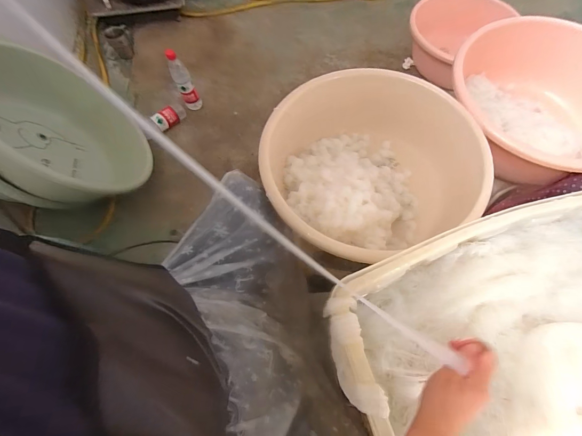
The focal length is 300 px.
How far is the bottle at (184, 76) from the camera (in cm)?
109.6
